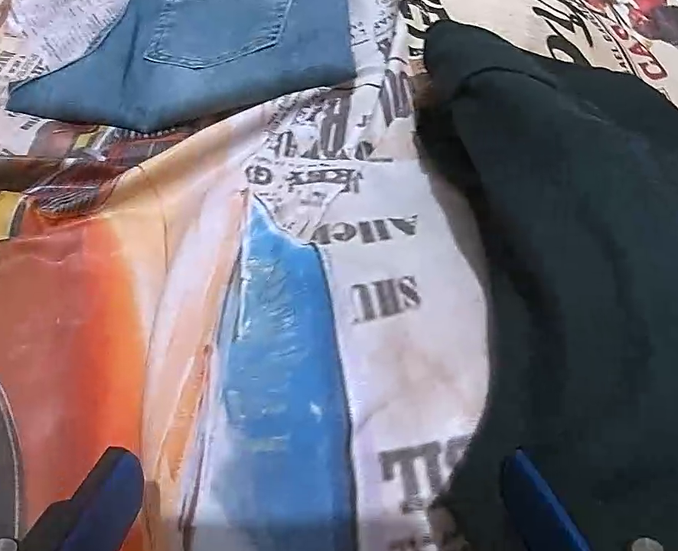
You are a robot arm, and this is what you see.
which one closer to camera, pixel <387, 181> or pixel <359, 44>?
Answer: That would be pixel <387, 181>.
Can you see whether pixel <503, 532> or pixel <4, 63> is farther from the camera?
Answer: I'd go with pixel <4, 63>.
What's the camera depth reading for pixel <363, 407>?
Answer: Roughly 13.1 centimetres.
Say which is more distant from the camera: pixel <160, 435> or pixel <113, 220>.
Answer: Pixel <113, 220> is the farther one.
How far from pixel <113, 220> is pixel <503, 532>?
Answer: About 22.7 centimetres, straight-line.
